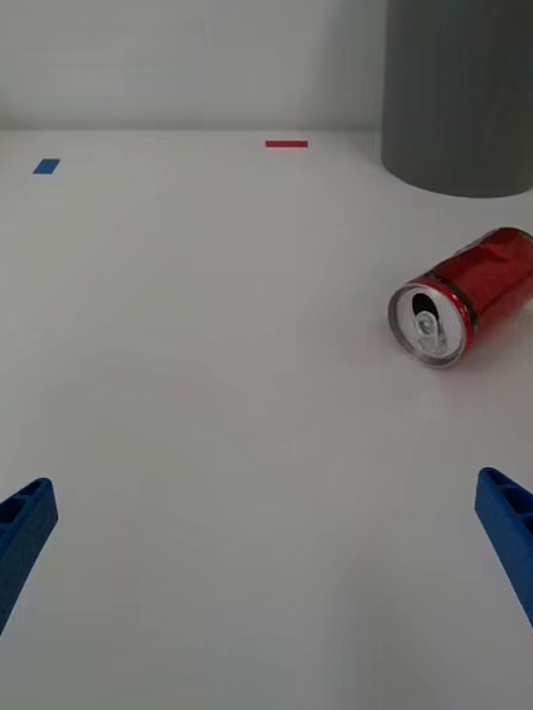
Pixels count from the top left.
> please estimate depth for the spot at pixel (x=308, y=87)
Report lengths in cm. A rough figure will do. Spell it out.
sixty-one centimetres
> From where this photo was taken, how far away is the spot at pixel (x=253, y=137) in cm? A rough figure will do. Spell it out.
sixty-two centimetres
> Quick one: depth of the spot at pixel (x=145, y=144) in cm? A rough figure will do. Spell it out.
sixty-one centimetres
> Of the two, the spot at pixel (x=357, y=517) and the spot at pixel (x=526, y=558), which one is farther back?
the spot at pixel (x=357, y=517)
